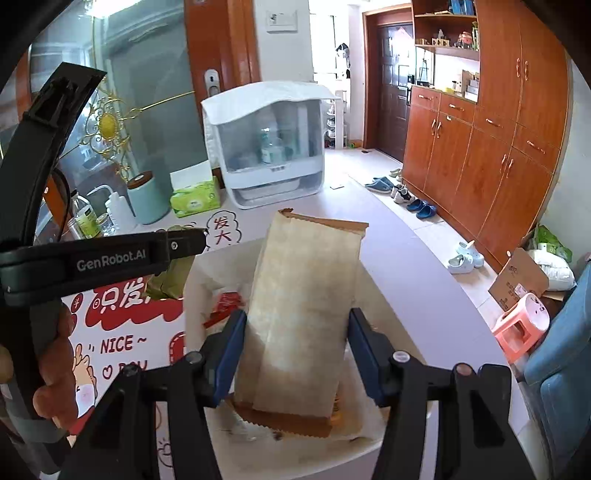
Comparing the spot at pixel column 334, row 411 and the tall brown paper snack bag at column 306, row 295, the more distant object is the spot at pixel column 334, row 411.
